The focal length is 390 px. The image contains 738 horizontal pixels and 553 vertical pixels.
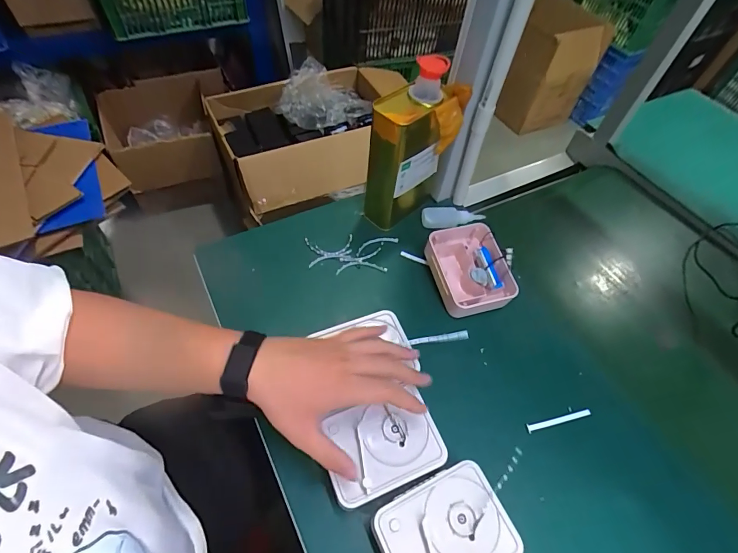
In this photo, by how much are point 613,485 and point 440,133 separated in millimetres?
484

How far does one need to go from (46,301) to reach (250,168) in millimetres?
1018

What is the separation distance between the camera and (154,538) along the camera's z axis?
37.1cm

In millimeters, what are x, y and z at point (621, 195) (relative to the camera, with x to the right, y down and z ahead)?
(543, -175, 836)

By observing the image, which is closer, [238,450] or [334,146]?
[238,450]

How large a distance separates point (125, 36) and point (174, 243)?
2.385 feet

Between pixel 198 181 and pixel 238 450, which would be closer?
pixel 238 450

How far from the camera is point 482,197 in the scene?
819 mm

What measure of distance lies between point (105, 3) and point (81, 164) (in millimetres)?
596

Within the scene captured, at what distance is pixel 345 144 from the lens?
1258 millimetres

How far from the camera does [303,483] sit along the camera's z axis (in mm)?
437

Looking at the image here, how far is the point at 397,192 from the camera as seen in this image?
577mm

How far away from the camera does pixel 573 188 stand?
83.8 cm

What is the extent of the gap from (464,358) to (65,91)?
5.454 ft

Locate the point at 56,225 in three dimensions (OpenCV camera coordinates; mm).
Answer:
(-732, -120, 909)

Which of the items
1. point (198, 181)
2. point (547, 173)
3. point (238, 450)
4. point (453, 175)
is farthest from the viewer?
point (198, 181)

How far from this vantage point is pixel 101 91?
1.560 m

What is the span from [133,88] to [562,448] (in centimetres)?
186.0

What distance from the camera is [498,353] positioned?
0.531 metres

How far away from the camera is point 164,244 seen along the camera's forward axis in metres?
1.599

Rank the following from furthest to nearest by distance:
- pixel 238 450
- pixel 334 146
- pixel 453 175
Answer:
pixel 334 146
pixel 453 175
pixel 238 450

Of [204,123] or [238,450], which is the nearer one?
[238,450]

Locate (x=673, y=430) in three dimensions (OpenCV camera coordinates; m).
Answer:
(0.576, 0.291, 0.735)
